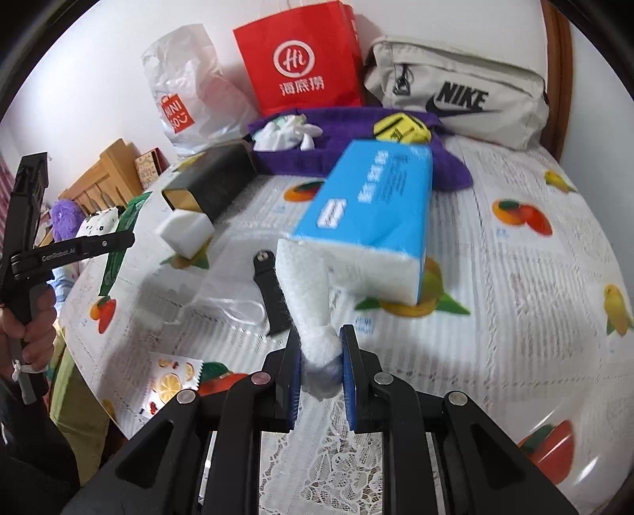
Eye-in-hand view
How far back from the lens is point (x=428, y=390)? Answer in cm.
13.2
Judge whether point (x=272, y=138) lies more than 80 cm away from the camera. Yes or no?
no
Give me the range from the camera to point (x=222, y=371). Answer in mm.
165
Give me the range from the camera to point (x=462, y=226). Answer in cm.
21.0
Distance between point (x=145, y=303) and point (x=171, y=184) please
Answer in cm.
15.8
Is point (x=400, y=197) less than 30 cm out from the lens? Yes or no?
yes
